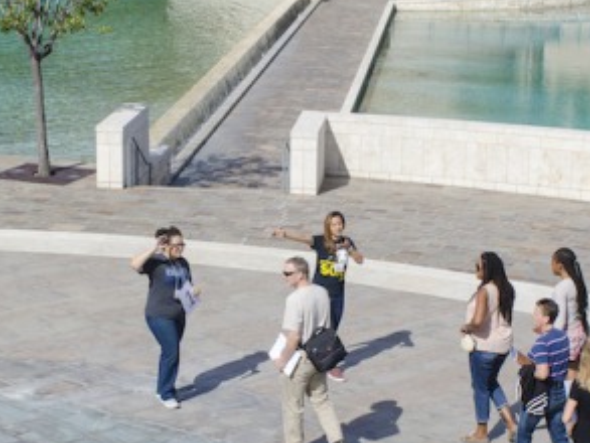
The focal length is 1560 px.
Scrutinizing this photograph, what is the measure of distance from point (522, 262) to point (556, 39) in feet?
98.9

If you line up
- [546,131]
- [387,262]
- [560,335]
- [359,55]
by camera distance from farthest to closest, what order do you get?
[359,55] → [546,131] → [387,262] → [560,335]

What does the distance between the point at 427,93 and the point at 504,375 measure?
70.9ft

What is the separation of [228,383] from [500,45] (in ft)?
107

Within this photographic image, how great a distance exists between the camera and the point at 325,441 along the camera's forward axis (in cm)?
1197

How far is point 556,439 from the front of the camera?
1097cm

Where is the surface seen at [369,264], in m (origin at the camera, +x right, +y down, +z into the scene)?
(0.80, 0.47, 16.81)

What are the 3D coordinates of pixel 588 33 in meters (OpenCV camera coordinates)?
(9.03, -5.78, 48.17)

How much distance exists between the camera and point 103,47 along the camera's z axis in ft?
130

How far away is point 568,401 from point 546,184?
10506 mm

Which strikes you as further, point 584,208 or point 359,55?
point 359,55

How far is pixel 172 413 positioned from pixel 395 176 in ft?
31.3

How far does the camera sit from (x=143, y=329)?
14608 millimetres

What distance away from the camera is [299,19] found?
44937mm

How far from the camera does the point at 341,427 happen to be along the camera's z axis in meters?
12.0

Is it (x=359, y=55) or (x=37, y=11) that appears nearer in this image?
(x=37, y=11)

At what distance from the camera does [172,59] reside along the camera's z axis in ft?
125

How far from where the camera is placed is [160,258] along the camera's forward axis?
1250 cm

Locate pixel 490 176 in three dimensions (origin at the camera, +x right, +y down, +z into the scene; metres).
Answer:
(2.61, -0.60, 20.91)

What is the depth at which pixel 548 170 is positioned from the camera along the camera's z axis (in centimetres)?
2045

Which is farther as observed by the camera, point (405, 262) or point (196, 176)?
point (196, 176)

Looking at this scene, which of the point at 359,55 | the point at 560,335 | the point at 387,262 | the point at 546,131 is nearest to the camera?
the point at 560,335

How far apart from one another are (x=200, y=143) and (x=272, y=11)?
801 inches
